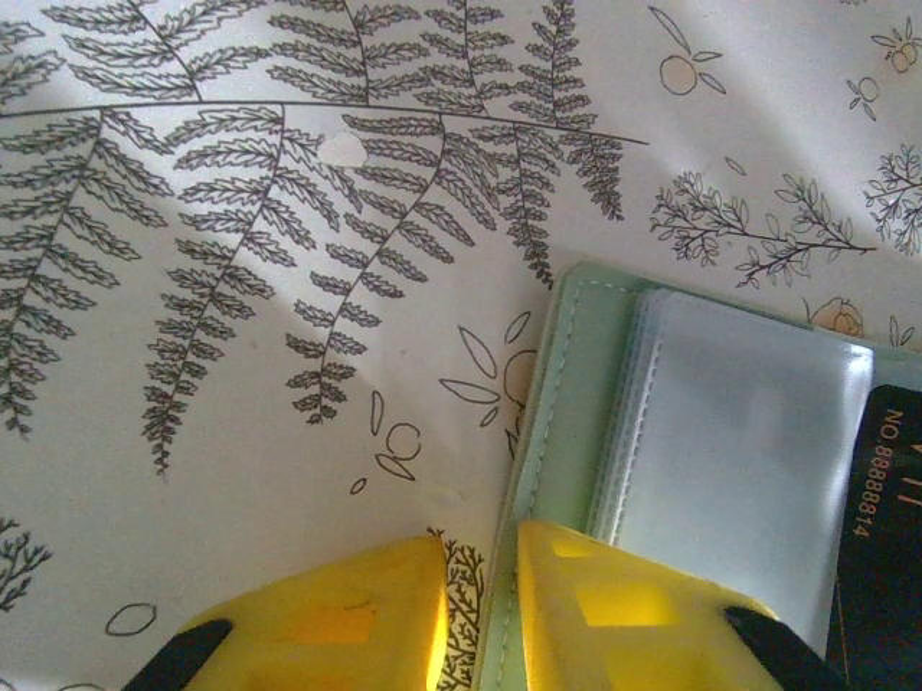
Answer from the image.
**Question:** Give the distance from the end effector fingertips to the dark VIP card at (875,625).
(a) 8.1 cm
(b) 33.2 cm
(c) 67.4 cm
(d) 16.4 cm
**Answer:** a

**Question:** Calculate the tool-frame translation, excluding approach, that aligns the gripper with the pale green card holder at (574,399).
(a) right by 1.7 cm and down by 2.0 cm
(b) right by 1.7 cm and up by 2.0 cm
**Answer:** b

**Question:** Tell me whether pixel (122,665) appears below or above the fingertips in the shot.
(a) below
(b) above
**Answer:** a

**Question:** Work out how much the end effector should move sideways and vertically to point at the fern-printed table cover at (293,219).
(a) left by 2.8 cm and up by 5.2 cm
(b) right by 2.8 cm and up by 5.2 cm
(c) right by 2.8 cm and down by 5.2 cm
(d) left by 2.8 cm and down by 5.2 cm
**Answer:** a

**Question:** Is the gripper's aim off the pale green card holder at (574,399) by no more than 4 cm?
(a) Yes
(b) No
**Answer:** a

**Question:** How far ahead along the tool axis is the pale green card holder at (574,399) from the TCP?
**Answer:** 1.6 cm.

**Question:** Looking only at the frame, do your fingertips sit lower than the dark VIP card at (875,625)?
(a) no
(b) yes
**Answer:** a

